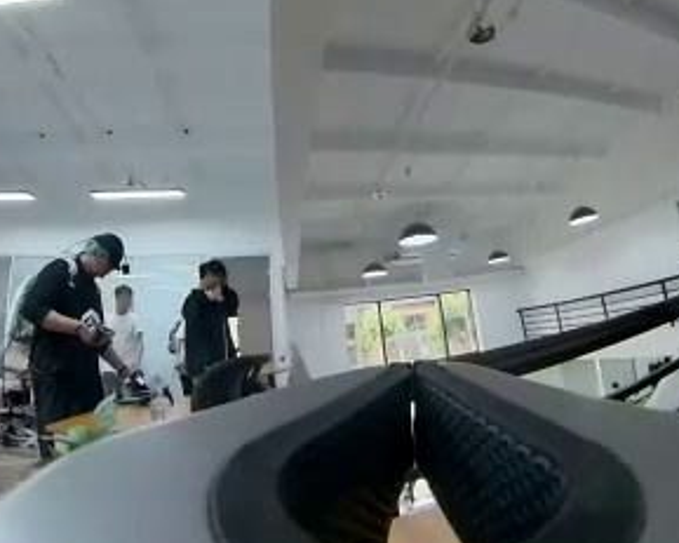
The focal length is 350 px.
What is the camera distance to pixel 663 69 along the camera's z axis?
10.286 ft

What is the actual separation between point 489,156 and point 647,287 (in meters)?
3.952

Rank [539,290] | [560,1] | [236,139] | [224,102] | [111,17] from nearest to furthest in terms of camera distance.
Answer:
[560,1]
[111,17]
[224,102]
[236,139]
[539,290]

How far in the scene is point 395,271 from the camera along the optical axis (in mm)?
7905

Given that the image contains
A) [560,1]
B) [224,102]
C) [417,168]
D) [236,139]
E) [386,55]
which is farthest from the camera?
[417,168]

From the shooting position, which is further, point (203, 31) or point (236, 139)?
point (236, 139)

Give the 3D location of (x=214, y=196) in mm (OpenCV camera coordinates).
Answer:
(-2112, -1200, 5876)

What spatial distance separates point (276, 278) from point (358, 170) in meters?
2.223

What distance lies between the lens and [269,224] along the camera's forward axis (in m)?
5.972

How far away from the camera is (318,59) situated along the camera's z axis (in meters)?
1.307

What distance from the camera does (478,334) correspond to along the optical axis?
25.259 feet

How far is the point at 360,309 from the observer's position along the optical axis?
7.727 metres

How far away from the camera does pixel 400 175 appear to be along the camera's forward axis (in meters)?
5.848

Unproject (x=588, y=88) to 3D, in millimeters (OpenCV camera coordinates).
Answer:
(3415, -2460, 3689)

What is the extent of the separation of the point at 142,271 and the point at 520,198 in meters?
7.344

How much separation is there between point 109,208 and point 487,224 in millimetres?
7757

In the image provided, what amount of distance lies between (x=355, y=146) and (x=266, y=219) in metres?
2.030

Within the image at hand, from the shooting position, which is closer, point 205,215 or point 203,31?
point 203,31

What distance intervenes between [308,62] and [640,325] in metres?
1.554

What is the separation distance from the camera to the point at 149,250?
560.3 cm

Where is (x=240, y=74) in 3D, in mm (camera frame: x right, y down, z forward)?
(-1156, -2092, 3510)

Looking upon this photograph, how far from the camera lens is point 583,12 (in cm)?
246.9
